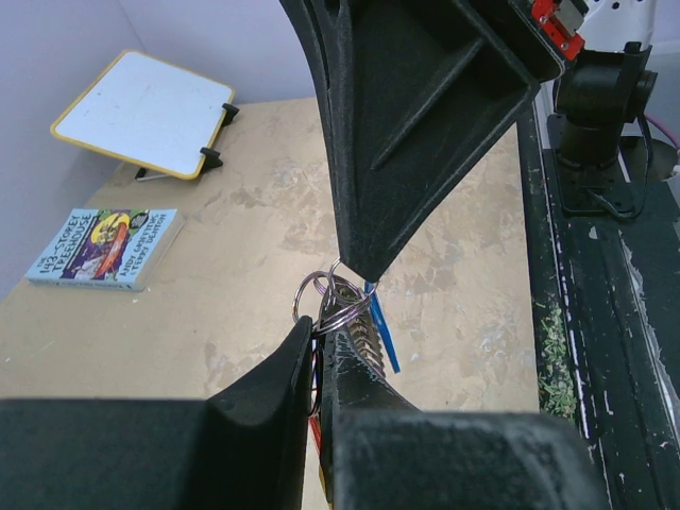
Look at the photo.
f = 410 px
Prompt: Looking at this photo, would you say the point at (64, 242) is nearer to the camera than the point at (288, 120)?
Response: yes

Prompt: how far away is the point at (31, 367) from the camera in this shot
Response: about 493 millimetres

Prompt: Compute the depth of the point at (29, 193) in camera coordinates.
Response: about 630 millimetres

Prompt: How far away from the viewer does the point at (491, 142) sit?
Response: about 130 millimetres

Prompt: Can you estimate how far the point at (288, 120) is from the point at (64, 242)?
Response: about 414 millimetres

Prompt: Determine the distance from the point at (491, 142) to the point at (31, 367).
Response: about 584 millimetres

